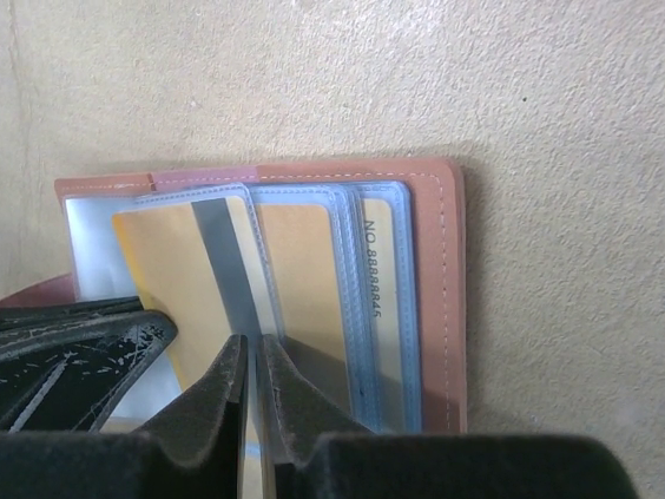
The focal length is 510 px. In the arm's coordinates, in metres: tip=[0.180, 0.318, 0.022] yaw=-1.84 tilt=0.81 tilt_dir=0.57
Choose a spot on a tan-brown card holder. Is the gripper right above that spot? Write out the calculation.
Tan-brown card holder: at (446, 295)
Where the gripper would land: (285, 324)
Error right in the image ≈ 0.050 m
Error up in the image ≈ 0.025 m
Image right, in the arm's axes = (cos(yaw), sin(yaw)) = (cos(-1.84), sin(-1.84)) = (-0.266, -0.964)
Image up, in the arm's axes = (-sin(yaw), cos(yaw)) = (0.964, -0.266)
Move = error right · image right + error up · image up = 0.050 · (-0.266, -0.964) + 0.025 · (0.964, -0.266) = (0.011, -0.055) m
Target = tip + move = (0.180, 0.318) + (0.011, -0.055) = (0.191, 0.263) m
Length of the move = √(0.011² + (-0.055)²) = 0.056 m
Lined up (within 0.02 m)? 0.056 ≥ 0.02, so no
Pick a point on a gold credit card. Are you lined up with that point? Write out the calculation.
Gold credit card: at (162, 260)
Where the gripper would land: (285, 324)
Error right in the image ≈ -0.040 m
Error up in the image ≈ 0.017 m
Image right, in the arm's axes = (cos(yaw), sin(yaw)) = (cos(-1.84), sin(-1.84)) = (-0.266, -0.964)
Image up, in the arm's axes = (-sin(yaw), cos(yaw)) = (0.964, -0.266)
Move = error right · image right + error up · image up = -0.040 · (-0.266, -0.964) + 0.017 · (0.964, -0.266) = (0.027, 0.034) m
Target = tip + move = (0.180, 0.318) + (0.027, 0.034) = (0.207, 0.352) m
Length of the move = √(0.027² + 0.034²) = 0.043 m
Lined up (within 0.02 m)? 0.043 ≥ 0.02, so no
